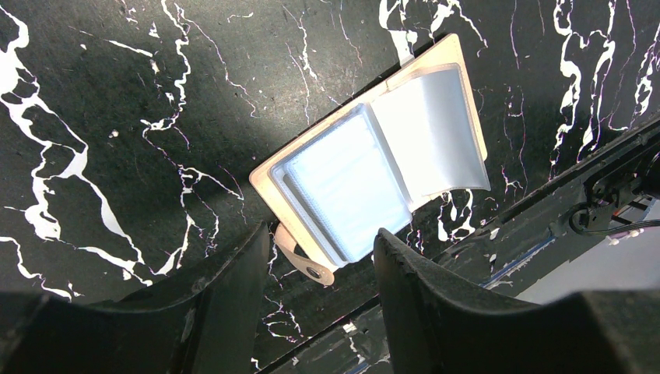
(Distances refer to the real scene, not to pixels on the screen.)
- straight-line distance the spot at pixel column 211, row 343 to the spot at pixel column 383, row 338: 11 inches
- camera range to the spot at pixel column 211, row 343: 3 inches
- range to the spot at pixel column 194, row 61: 6 inches
- distance from camera to the spot at pixel column 589, row 27: 10 inches
- depth reading for the spot at pixel column 109, row 248: 7 inches
- depth of the spot at pixel column 383, row 338: 13 inches
